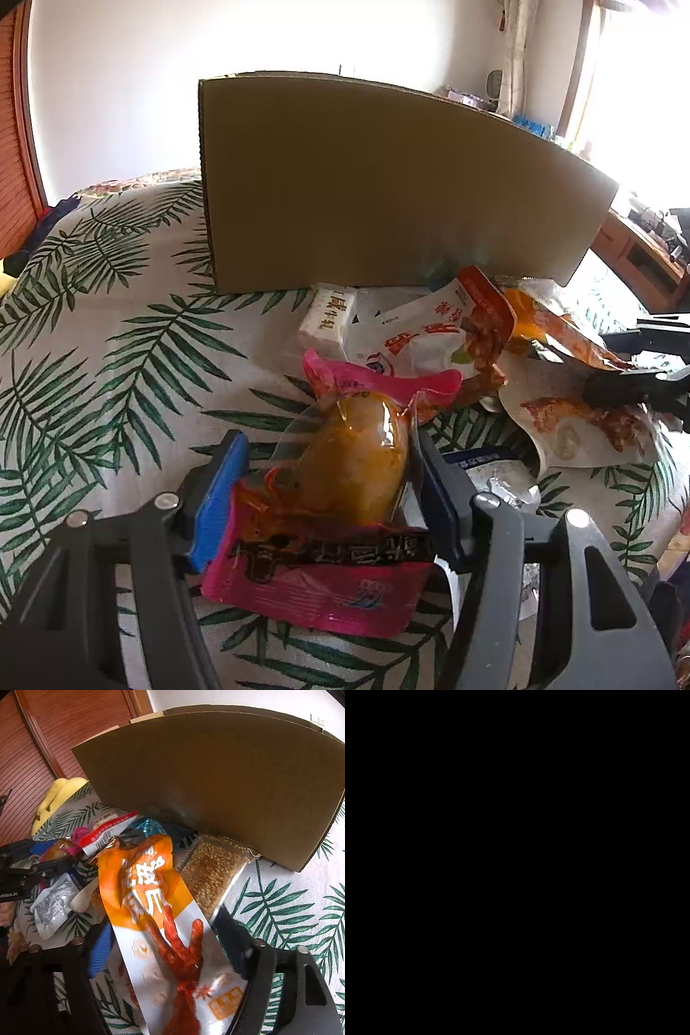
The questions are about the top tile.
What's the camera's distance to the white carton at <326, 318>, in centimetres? I'd say 15.9 cm.
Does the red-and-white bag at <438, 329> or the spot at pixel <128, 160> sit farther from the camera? Looks like the spot at pixel <128, 160>.
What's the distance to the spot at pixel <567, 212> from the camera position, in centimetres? That's 18.5 cm.
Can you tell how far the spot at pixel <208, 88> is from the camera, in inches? 3.6 in.
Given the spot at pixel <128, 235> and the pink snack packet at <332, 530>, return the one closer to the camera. Pretty sure it's the pink snack packet at <332, 530>.
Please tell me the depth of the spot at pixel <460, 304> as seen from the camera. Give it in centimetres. It's roughly 16.0 cm from the lens.
